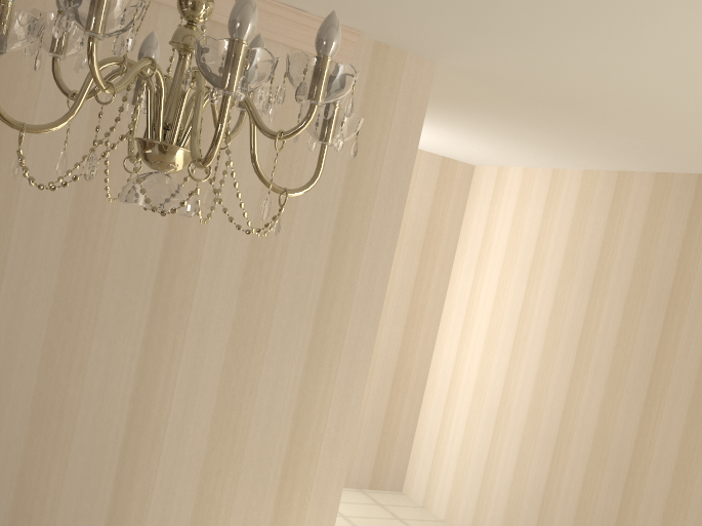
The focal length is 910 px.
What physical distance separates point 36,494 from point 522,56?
2253 millimetres

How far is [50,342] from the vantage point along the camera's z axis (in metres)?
3.10

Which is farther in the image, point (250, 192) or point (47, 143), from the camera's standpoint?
point (250, 192)

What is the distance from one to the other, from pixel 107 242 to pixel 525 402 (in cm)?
331

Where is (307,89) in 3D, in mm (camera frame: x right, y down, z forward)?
(-55, -226, 1210)

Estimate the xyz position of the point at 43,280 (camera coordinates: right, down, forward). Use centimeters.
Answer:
(-101, 6, 307)

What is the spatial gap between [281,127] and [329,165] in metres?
0.23

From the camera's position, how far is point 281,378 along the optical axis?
347cm

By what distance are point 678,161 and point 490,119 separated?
98cm

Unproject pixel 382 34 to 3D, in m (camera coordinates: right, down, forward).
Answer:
(0.12, -0.83, 3.37)

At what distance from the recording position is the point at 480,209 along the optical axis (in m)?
6.54

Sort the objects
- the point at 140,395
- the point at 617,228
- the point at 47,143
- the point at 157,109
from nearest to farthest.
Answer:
1. the point at 157,109
2. the point at 47,143
3. the point at 140,395
4. the point at 617,228

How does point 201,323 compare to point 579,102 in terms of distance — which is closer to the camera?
point 201,323

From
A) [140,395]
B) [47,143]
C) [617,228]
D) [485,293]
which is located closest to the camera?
[47,143]

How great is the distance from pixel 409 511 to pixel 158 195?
5.38 metres

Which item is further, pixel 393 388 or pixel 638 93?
pixel 393 388

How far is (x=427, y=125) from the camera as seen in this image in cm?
530

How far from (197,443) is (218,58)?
251cm

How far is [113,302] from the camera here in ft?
10.4

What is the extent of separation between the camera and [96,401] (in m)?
3.19

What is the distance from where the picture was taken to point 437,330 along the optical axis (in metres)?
6.72

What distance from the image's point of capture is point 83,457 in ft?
10.5

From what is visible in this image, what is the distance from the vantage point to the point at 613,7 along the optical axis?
244cm
